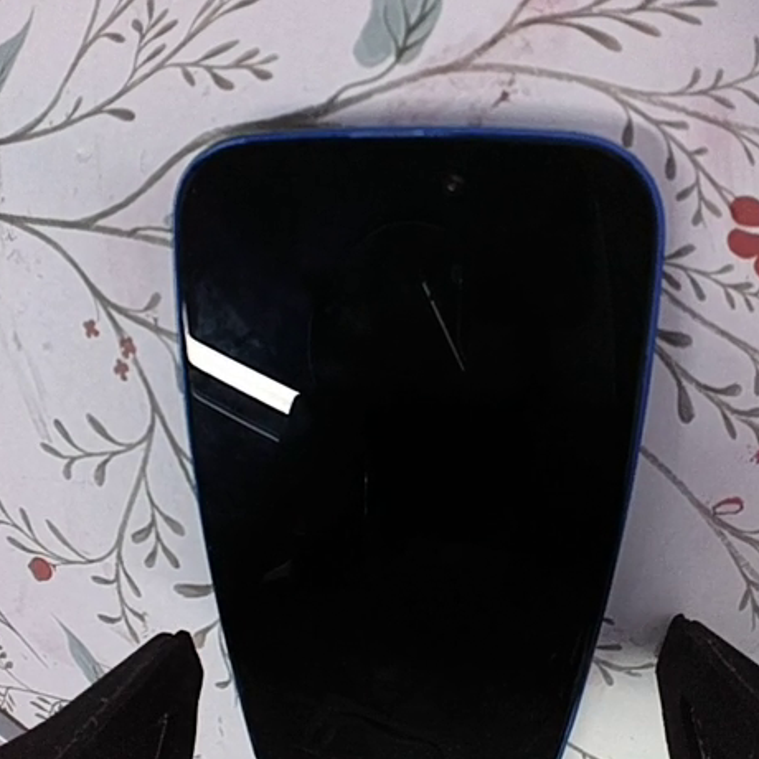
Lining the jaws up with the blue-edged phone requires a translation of 0.1 inches to the left and 1.8 inches up.
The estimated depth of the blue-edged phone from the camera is 3.2 inches.
